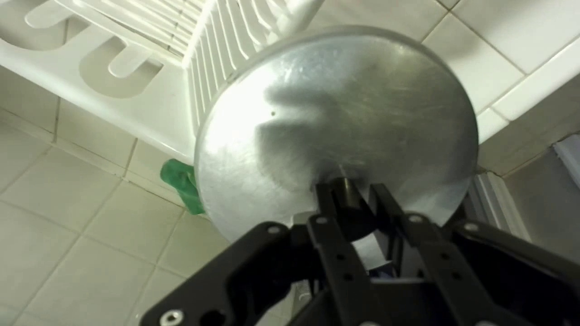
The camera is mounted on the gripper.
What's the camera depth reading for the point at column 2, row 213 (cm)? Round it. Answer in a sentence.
I'd estimate 45 cm.
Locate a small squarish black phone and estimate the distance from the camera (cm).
I can't see the small squarish black phone here.
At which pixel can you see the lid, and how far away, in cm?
column 335, row 113, 15 cm
